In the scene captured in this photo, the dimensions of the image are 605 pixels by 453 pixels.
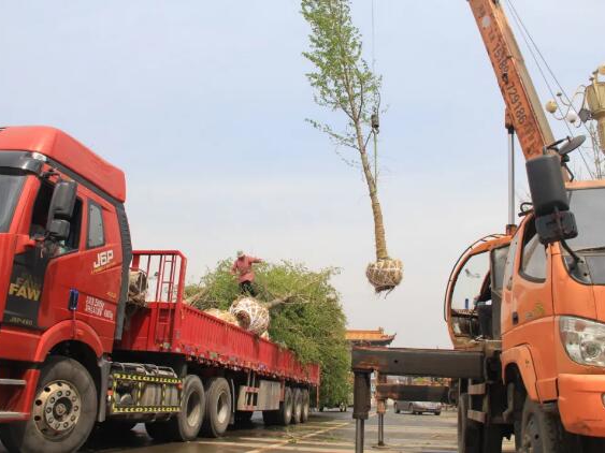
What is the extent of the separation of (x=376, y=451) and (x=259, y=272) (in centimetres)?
612

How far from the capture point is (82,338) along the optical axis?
699cm

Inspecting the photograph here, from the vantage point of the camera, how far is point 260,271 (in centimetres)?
1569

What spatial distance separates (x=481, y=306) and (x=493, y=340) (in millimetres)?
1056

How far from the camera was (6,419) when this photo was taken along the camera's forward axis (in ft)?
18.9

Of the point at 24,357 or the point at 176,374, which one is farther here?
the point at 176,374

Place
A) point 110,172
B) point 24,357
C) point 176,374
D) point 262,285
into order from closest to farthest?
point 24,357 < point 110,172 < point 176,374 < point 262,285

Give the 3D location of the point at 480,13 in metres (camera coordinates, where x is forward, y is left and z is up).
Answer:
(11.36, -3.18, 3.81)

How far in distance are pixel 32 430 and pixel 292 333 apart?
10.1 meters

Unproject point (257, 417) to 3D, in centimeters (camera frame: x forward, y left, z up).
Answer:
(2238, 159, -672)

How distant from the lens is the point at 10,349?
5.86 meters

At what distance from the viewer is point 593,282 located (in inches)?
144

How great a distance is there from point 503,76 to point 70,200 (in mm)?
7589

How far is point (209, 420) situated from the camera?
36.4 feet

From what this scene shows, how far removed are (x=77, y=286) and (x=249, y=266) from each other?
768cm

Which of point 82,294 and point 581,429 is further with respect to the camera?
point 82,294

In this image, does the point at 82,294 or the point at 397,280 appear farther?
the point at 397,280

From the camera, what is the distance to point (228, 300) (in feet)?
48.2

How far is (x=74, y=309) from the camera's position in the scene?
22.5 feet

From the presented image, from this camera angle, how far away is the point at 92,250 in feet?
23.9

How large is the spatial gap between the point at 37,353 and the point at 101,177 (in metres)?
2.55

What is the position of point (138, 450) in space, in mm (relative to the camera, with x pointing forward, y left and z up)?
(9111, 2361, -3218)

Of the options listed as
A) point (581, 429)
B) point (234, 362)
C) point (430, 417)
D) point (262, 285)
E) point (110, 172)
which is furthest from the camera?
point (430, 417)
